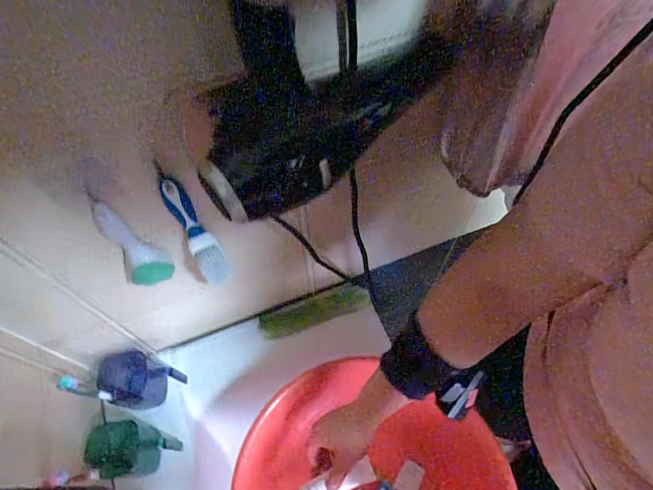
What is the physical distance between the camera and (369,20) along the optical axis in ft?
1.153

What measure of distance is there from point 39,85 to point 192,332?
505 mm

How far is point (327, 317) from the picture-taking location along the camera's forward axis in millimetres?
777

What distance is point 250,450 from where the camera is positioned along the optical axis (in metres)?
0.542

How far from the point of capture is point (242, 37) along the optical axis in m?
0.276

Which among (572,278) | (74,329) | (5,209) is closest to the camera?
(572,278)

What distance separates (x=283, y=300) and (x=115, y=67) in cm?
52.3

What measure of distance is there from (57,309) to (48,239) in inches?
5.47

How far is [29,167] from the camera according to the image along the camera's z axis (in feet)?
1.126

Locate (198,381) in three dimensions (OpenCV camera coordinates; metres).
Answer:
(-0.231, 0.248, 0.715)

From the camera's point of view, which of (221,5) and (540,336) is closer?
(221,5)

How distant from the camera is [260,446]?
0.552 meters

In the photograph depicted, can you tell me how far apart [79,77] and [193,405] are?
580 mm

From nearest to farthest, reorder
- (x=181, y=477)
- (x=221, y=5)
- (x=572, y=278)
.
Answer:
(x=221, y=5) < (x=572, y=278) < (x=181, y=477)

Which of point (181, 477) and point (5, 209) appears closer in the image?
point (5, 209)

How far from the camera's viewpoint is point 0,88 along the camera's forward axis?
0.953ft

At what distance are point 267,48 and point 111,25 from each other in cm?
9.7

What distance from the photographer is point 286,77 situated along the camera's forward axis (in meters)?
0.328

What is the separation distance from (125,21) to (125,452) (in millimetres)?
590

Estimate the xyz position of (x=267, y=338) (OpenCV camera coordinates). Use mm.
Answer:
(-112, 179, 756)

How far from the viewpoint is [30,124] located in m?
0.318

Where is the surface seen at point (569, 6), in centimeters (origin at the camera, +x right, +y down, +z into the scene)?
(16.5, -16.1, 29.5)

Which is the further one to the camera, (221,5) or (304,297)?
(304,297)
